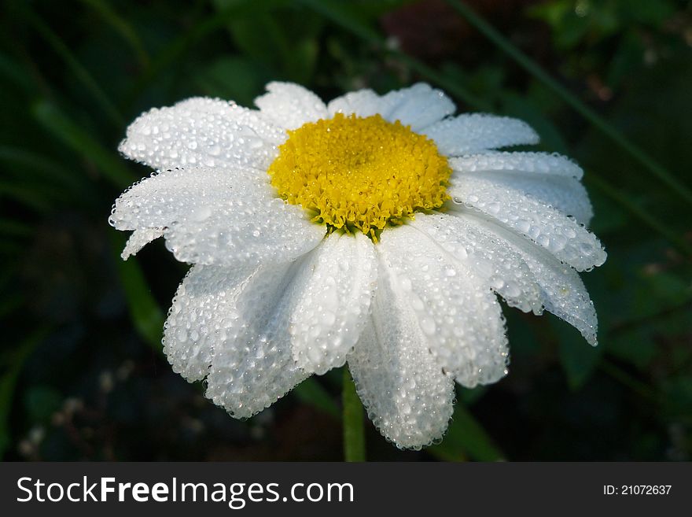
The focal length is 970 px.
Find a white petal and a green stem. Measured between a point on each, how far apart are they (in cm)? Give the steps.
White petal: pixel (217, 217), depth ≈ 11.2 cm
Green stem: pixel (352, 421), depth ≈ 12.9 cm
Offset across the image ≈ 3.1 cm
Depth offset = 12.9 - 11.2 = 1.7 cm
Total distance = √(offset across the image² + depth offset²) = √(3.1² + 1.7²) = 3.5 cm
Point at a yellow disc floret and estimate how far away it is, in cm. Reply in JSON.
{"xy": [359, 171], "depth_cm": 12.4}
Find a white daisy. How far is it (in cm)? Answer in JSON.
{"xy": [354, 244], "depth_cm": 11.6}
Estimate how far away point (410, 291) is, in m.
0.111
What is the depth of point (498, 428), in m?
0.190
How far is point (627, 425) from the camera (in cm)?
18.7
